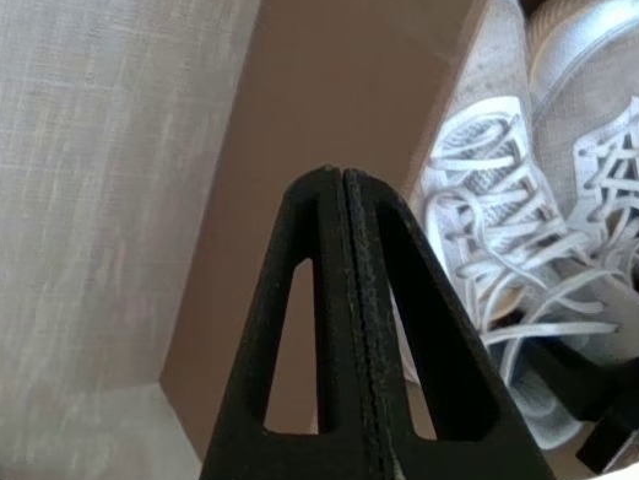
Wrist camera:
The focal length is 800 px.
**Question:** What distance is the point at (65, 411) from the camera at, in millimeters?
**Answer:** 417mm

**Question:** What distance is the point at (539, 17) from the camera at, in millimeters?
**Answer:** 368mm

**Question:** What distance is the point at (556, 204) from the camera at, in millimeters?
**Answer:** 392mm

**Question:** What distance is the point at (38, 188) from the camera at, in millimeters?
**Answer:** 333mm

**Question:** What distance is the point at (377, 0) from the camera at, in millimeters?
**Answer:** 268mm

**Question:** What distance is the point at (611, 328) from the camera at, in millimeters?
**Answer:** 392mm

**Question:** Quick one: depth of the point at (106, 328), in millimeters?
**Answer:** 397mm

